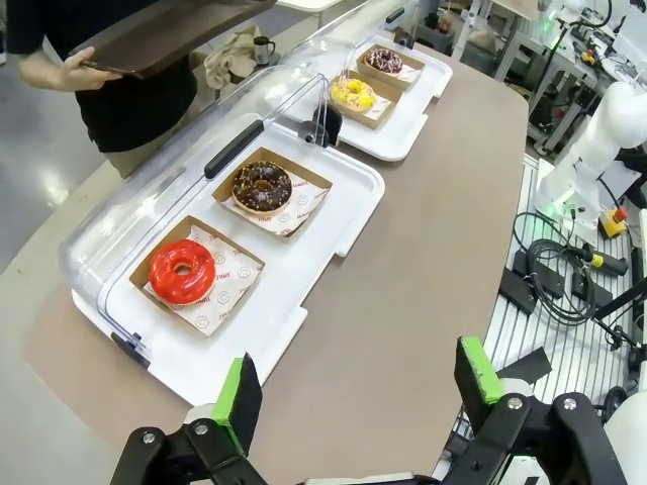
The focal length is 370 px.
- From the viewpoint of this shot, is the paper liner at (230, 288) under 310 mm away? Return JSON.
- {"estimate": false}
- From the viewpoint of this shot, is the surface at (544, 151) under 900 mm away? Return JSON.
- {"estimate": false}
- From the viewpoint of this shot, is the surface at (390, 261) under 370 mm away? Return JSON.
- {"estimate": false}
- From the viewpoint of this shot, is the surface at (98, 398) under 200 mm away? Return JSON.
- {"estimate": false}
